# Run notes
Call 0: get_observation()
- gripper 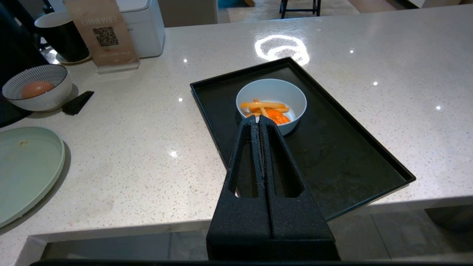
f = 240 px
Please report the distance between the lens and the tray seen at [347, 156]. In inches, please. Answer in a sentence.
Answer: The picture puts the tray seen at [347, 156] at a depth of 15.2in.
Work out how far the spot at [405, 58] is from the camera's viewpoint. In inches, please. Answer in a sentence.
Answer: The spot at [405, 58] has a depth from the camera of 22.3in.
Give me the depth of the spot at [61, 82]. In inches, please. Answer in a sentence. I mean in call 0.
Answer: The distance between the lens and the spot at [61, 82] is 18.0in.
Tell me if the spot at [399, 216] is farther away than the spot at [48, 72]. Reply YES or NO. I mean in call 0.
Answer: YES.
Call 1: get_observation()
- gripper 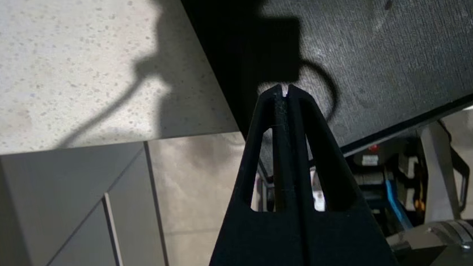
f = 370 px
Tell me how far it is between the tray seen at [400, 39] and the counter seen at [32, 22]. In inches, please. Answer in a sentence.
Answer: A straight line from the tray seen at [400, 39] to the counter seen at [32, 22] would be 12.9in long.
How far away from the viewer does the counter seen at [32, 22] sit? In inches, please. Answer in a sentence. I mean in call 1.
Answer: The distance from the camera to the counter seen at [32, 22] is 12.8in.
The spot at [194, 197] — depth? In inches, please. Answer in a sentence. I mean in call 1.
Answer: The distance between the lens and the spot at [194, 197] is 49.8in.
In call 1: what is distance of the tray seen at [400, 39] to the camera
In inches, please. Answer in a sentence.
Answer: The camera is separated from the tray seen at [400, 39] by 12.7in.
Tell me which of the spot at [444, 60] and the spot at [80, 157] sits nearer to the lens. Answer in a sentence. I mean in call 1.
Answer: Depth-wise, of the spot at [444, 60] and the spot at [80, 157], the nearer is the spot at [444, 60].
